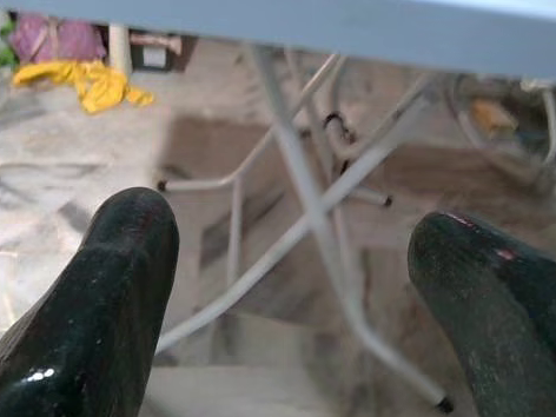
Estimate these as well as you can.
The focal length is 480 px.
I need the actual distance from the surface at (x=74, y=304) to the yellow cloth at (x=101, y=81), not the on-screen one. 1.558 m.
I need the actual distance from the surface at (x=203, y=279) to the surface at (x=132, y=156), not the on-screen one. 0.458 m.
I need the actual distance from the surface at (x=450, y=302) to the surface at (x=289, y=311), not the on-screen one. 0.909 m.
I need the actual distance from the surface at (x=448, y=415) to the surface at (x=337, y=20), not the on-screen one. 0.826 m.
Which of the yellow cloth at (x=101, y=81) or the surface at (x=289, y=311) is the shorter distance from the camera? The surface at (x=289, y=311).
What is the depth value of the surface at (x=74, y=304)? 0.063 m.
